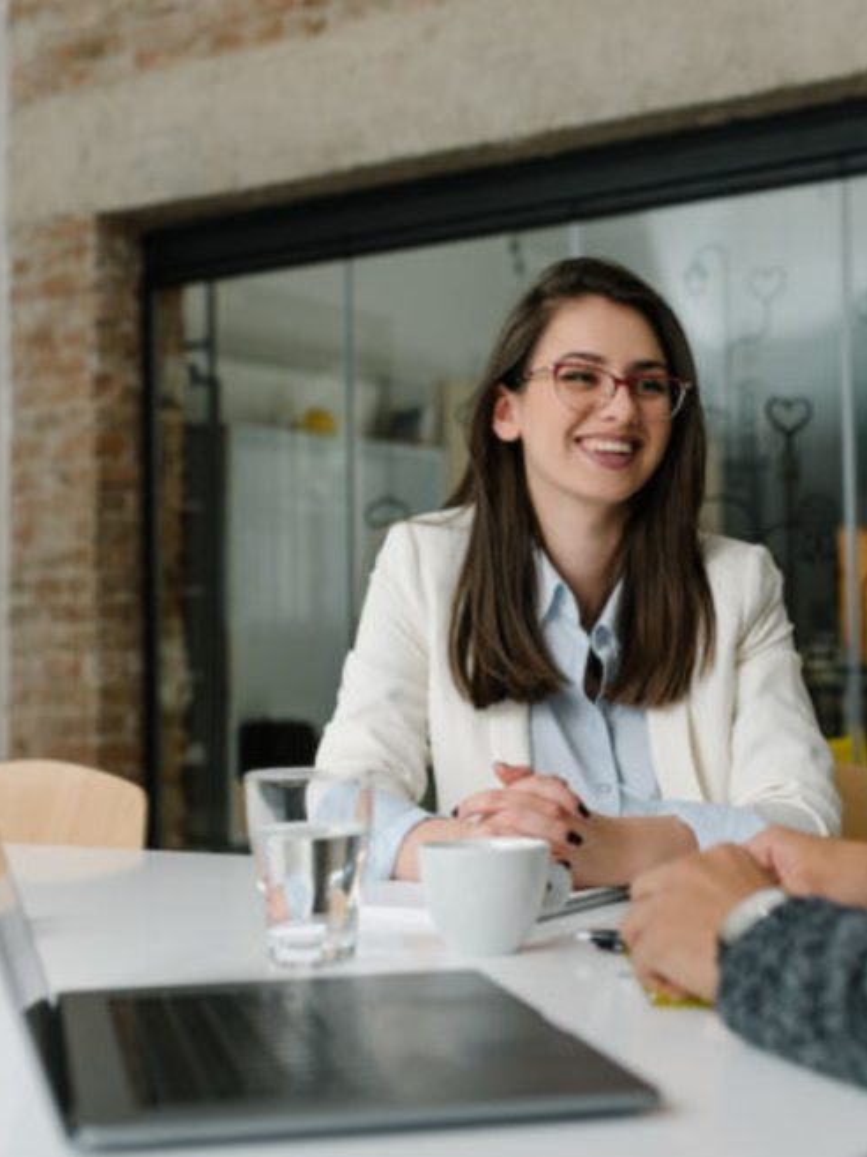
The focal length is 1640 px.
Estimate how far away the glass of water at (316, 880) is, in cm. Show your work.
Opposite edges: (307, 768), (307, 967)
Actual size ≈ 14.9 cm
Size in pixels = 967 − 768 = 199 px
Depth = focal length × actual size ÷ size in pixels = 1640 × 14.9 ÷ 199 = 122.8 cm
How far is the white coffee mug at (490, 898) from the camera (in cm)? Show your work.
Opposite edges: (419, 874), (563, 874)
Actual size ≈ 10.7 cm
Size in pixels = 563 − 419 = 144 px
Depth = focal length × actual size ÷ size in pixels = 1640 × 10.7 ÷ 144 = 121.9 cm
